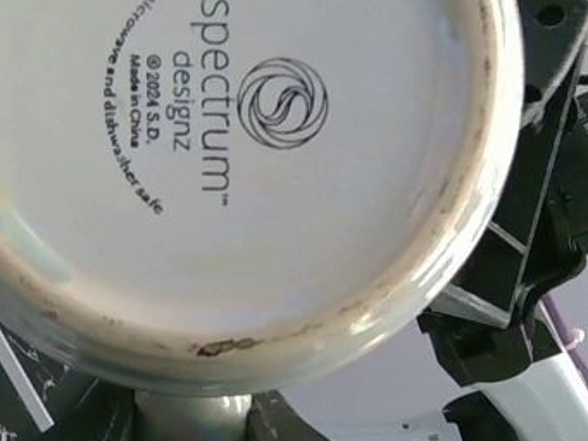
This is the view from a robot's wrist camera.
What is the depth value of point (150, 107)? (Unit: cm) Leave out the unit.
9.3

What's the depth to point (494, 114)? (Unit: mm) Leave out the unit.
96

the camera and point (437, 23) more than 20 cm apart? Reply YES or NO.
NO

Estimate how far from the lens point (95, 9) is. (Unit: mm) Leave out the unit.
93

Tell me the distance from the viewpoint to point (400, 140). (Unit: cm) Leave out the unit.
9.7

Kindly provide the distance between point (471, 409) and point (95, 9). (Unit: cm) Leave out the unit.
51.0

